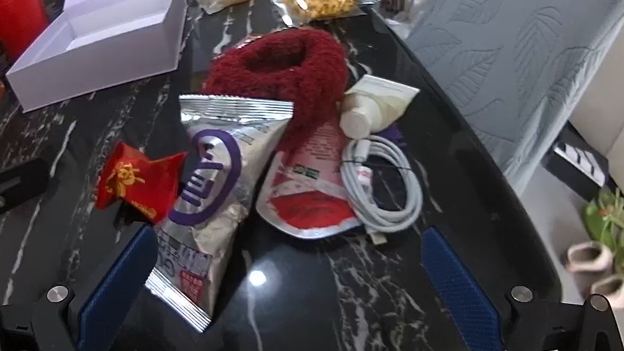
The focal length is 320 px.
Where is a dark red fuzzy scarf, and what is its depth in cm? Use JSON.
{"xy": [309, 81], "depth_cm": 18.1}
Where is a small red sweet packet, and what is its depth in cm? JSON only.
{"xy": [141, 182], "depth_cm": 18.2}
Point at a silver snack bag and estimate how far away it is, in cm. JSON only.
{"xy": [234, 132], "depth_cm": 15.8}
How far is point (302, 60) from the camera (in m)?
0.218
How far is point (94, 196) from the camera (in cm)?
20.7
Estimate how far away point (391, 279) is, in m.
0.154
